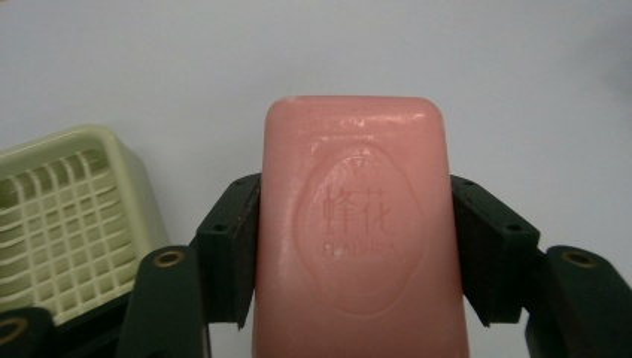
Operator: Could you check which is nearer to the camera, the surface at (99, 57) or the pale green soap dish at pixel (60, 224)?
Robot: Closer: the pale green soap dish at pixel (60, 224)
Operator: How far is the pale green soap dish at pixel (60, 224) from the surface at (456, 202), in mm?
Robot: Looks like 197mm.
Operator: Which has more distance from the camera: the surface at (130, 30) or the surface at (437, 190)?
Robot: That would be the surface at (130, 30).
Operator: Camera-to-surface at (456, 202) range, in mm?
Robot: Its depth is about 83mm.
Operator: What's the camera depth reading for the surface at (574, 182), in mm?
Robot: Depth: 215mm.
Operator: Compute the depth of the surface at (164, 296) in camera coordinates. Answer in mm.
Robot: Around 56mm.
